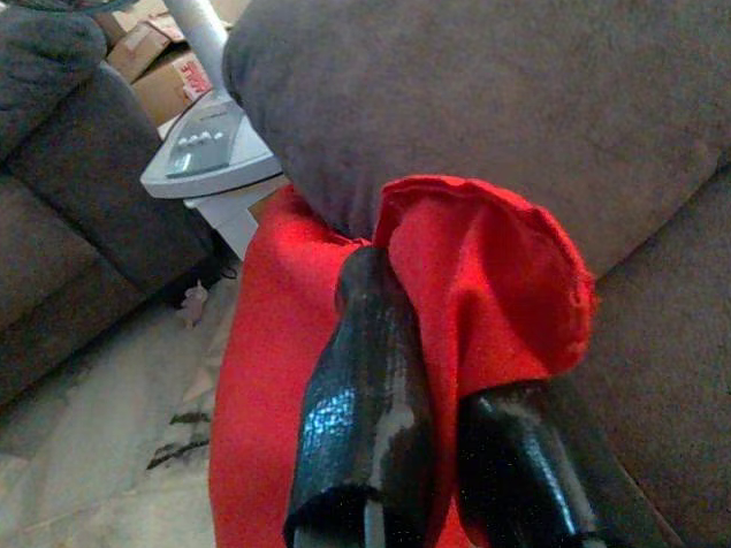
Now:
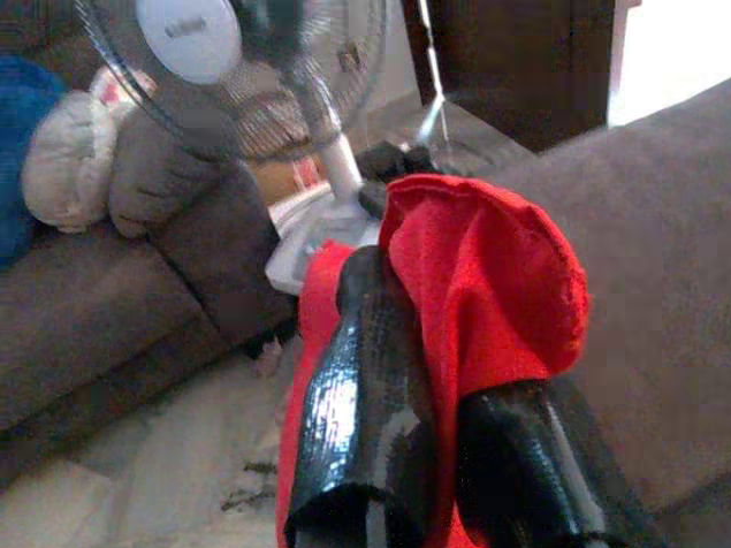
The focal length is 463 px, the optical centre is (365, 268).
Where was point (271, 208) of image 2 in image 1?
[160, 126]
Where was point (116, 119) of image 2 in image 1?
out of view
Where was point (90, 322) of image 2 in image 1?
out of view
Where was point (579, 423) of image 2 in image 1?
on the gripper
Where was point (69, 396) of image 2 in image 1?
out of view
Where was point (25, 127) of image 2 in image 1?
out of view
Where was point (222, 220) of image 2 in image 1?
[97, 139]
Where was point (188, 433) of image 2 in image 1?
[109, 396]
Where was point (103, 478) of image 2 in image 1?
[17, 460]
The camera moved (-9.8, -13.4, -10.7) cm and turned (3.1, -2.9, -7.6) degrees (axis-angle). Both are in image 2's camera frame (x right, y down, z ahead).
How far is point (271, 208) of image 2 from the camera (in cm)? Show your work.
In image 1: (160, 126)
Lens distortion: small
Corrected for the turn = (160, 126) rotated by (-3.1, 2.9, 7.6) degrees = (208, 132)
Parallax in y = 132 - 208 = -76 px
Pixels from centre = 132 - 268 = -136 px
Depth = (focal length · move down - pixels from centre · move ahead) / parallax = (463 · (-13.4) - (-136) · (-10.7)) / (-76) = (-6204.2 - 1455.2) / (-76) = -7659.4 / (-76) = 100.8 cm
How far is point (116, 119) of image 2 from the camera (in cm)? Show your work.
In image 1: out of view, so can't triangulate
Estimated depth ≈ 98.4 cm
